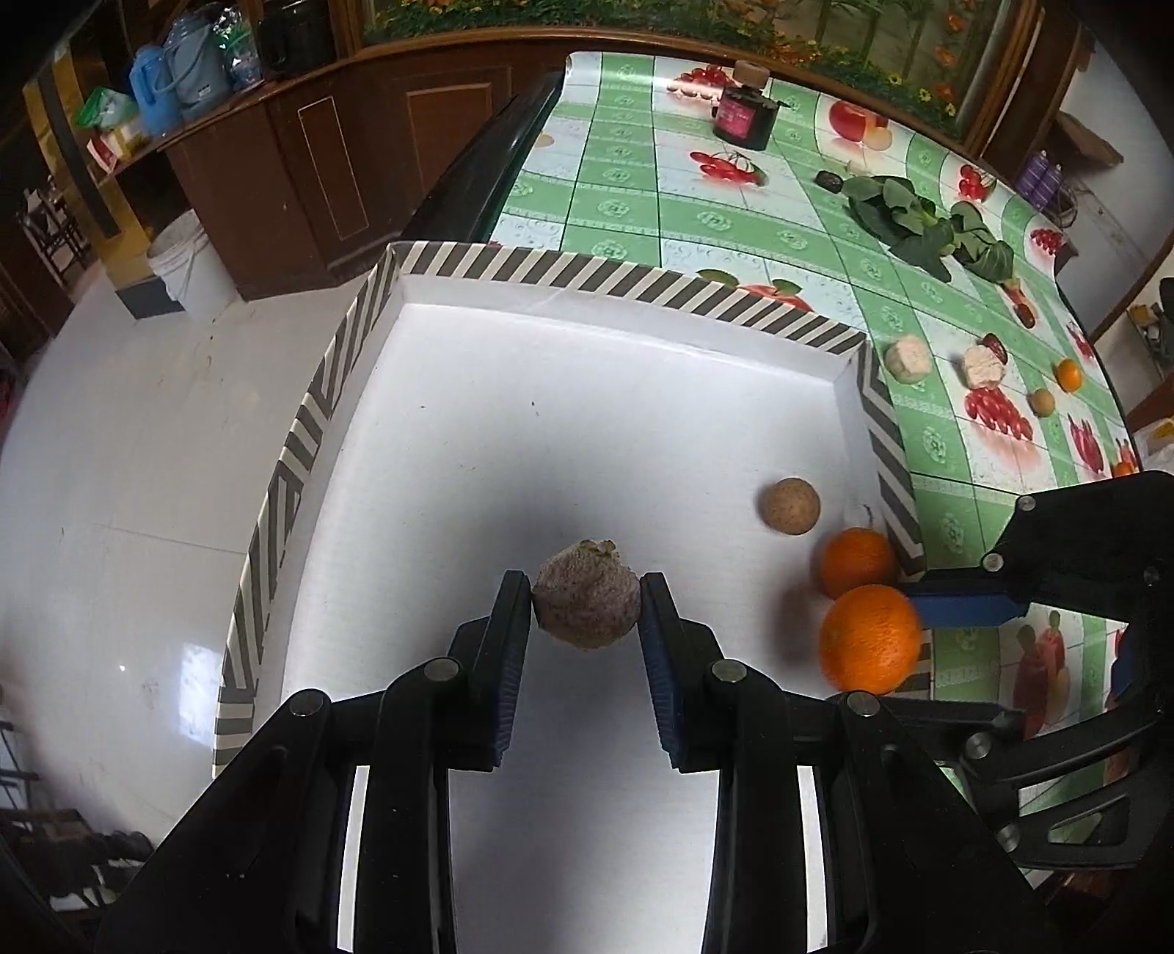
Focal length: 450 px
**If I poke the right side of the pale rough fruit at (585, 594), as seen in the image, does it move closer to the small orange fruit at (870, 634)?**
no

**A laser rangefinder at the camera fires one pulse that strikes both the dark jar and the pale rough fruit at (585, 594). Does the reflection off the dark jar come back earlier?**
no

**Pulled directly away from the camera, would the small orange fruit at (870, 634) lead the way ahead of the dark jar?**
no

**In a photo editor, should I drag the pale rough fruit at (585, 594) left or right to bring it horizontally closer to the small orange fruit at (870, 634)?**
right

**Sorting the dark jar and the pale rough fruit at (585, 594) by pixel row counted from the top, smallest first, which ends up first in the list: the dark jar or the pale rough fruit at (585, 594)?**
the dark jar

